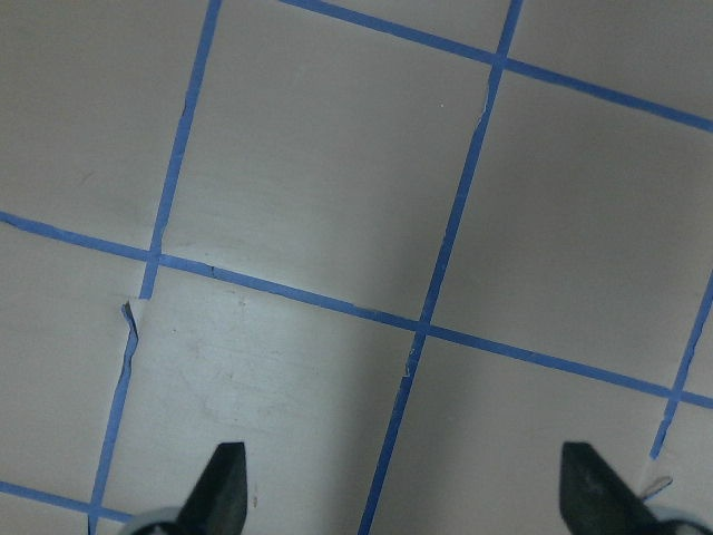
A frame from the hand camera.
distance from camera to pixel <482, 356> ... 46.6 centimetres
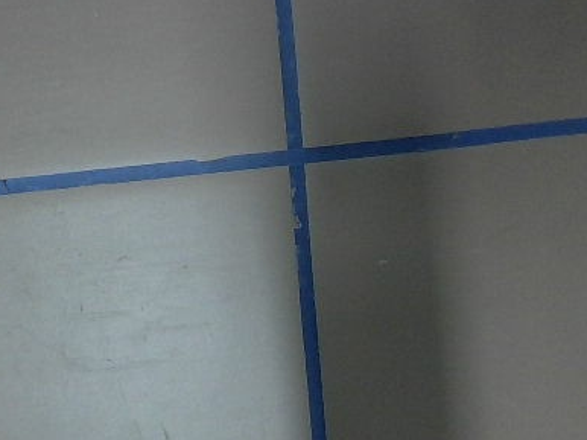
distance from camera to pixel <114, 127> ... 44.8 centimetres
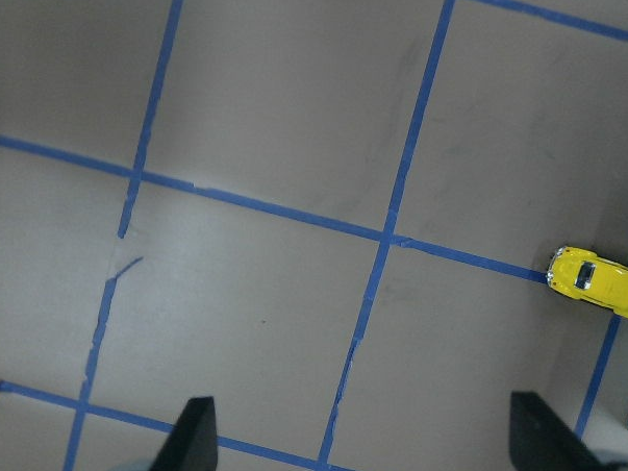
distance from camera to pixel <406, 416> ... 48.2 centimetres
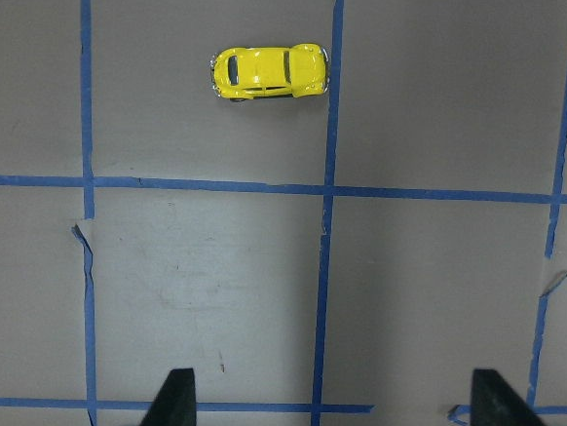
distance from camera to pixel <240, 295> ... 47.5 centimetres
